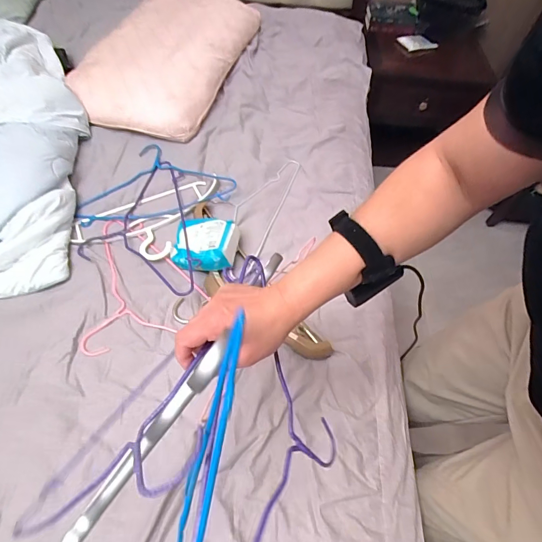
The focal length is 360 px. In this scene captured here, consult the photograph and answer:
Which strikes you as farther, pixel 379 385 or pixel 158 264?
pixel 158 264

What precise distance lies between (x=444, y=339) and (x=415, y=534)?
1.003ft

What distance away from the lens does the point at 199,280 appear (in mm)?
755

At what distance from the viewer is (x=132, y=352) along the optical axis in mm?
668

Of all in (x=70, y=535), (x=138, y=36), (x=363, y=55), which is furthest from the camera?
(x=363, y=55)

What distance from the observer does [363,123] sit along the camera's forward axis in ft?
3.436

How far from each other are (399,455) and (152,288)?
546mm

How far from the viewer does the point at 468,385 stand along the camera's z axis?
604 millimetres

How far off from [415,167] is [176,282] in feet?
1.770

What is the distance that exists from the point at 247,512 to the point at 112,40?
120.9 cm

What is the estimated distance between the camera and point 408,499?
1.963ft

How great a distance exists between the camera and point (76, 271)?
742 millimetres

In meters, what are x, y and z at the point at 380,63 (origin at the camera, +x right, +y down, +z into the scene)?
(0.415, -0.784, 1.344)

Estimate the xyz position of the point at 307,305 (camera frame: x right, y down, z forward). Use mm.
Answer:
(37, 35, 366)

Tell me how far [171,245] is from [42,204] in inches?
11.35

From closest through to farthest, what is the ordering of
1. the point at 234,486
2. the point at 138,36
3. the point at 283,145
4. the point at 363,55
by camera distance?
the point at 234,486 < the point at 283,145 < the point at 138,36 < the point at 363,55

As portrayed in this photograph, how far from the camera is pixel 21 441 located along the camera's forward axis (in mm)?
580

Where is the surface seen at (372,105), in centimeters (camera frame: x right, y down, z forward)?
(38.4, -62.8, 135.1)

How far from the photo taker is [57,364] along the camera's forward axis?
64.3 cm

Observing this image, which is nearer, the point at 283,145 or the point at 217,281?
the point at 217,281

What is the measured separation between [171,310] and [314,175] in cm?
48.5

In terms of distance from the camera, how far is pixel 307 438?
0.599 meters

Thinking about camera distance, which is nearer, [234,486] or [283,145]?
[234,486]
